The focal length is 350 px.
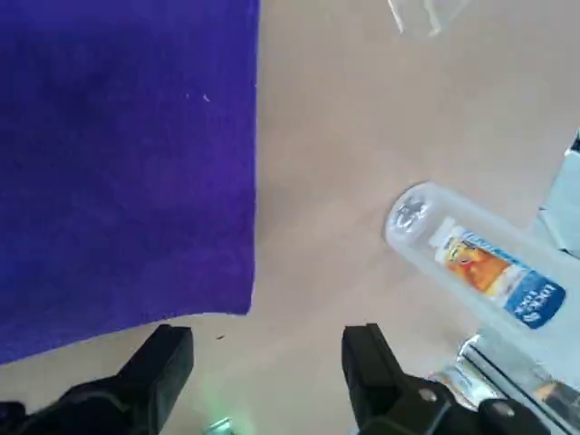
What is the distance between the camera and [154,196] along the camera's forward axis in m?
0.243

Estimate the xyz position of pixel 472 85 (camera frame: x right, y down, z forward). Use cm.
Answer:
(17.9, -13.5, 34.6)

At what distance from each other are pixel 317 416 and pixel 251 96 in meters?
0.526

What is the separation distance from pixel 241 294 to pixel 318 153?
0.148m

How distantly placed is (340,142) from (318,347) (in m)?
0.280

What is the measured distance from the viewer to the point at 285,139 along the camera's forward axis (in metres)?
0.271

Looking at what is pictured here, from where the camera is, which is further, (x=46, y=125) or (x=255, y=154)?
(x=255, y=154)

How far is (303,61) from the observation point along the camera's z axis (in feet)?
0.806

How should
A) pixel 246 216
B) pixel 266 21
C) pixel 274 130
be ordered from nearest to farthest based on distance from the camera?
pixel 266 21 < pixel 274 130 < pixel 246 216

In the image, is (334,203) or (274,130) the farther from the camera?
(334,203)

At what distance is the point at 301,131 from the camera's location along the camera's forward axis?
0.903 ft

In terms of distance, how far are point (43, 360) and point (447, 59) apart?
41.5 centimetres

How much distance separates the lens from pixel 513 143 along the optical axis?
43.8cm

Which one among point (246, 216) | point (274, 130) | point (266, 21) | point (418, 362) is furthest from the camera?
point (418, 362)

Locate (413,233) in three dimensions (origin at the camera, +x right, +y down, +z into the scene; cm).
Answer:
(12.9, 1.3, 37.5)

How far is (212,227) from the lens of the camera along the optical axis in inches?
10.83

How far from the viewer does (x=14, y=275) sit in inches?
8.75

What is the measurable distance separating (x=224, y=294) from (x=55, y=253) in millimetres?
138

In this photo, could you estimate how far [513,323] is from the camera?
280 millimetres

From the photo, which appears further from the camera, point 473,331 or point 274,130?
point 473,331

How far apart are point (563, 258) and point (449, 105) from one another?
17.0cm

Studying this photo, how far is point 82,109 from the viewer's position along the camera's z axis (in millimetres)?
196

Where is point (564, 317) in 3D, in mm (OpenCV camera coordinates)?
(201, 72, 258)
